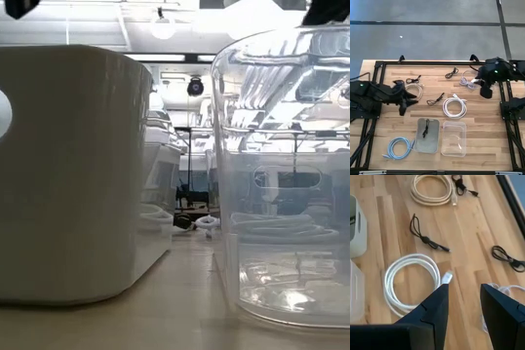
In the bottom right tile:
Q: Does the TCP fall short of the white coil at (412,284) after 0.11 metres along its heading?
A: Yes
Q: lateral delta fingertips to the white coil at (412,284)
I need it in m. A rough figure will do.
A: Roughly 0.11 metres to the left for the white coil at (412,284).
